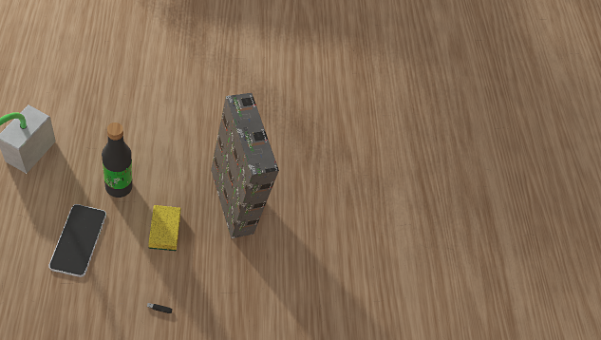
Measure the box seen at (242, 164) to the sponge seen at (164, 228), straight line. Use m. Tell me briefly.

It's about 0.27 metres.

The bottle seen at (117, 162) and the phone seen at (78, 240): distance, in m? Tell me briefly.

I'd say 0.20 metres.

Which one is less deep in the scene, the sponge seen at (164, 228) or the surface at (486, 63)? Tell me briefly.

The sponge seen at (164, 228), I think.

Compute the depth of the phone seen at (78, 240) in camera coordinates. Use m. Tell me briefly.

The phone seen at (78, 240) sits about 1.23 metres away.

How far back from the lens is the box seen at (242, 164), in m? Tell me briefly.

About 1.13 metres from the camera.

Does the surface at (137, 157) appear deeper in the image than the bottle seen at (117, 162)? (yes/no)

yes

